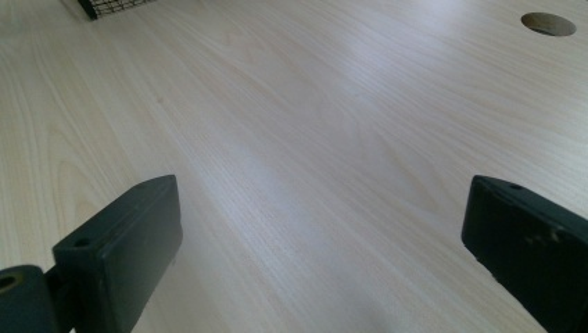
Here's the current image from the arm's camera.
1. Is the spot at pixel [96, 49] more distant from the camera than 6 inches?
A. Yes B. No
A.
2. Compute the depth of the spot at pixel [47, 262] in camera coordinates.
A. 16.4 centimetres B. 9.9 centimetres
A.
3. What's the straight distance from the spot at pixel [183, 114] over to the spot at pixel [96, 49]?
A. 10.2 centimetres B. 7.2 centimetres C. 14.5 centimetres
C.
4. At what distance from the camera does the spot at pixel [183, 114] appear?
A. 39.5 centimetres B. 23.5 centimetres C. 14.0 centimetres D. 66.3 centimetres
B.
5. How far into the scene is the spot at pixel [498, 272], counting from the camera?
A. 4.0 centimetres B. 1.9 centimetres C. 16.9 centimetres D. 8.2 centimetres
D.
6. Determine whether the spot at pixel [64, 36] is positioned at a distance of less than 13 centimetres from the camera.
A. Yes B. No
B.
